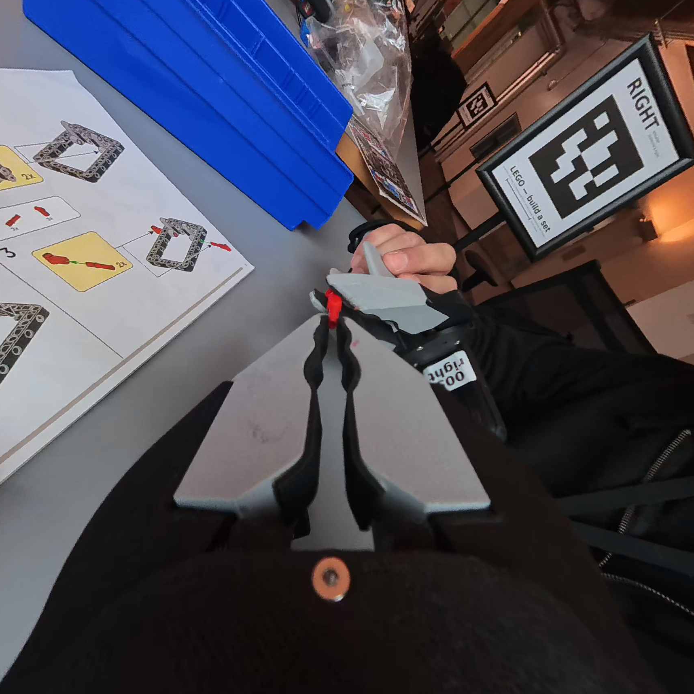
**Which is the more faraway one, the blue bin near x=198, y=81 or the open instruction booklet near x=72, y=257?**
the blue bin

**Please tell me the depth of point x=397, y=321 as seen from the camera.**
about 8 inches

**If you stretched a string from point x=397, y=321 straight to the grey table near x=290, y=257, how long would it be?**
about 8 inches

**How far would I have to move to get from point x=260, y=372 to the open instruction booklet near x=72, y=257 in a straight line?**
about 7 inches

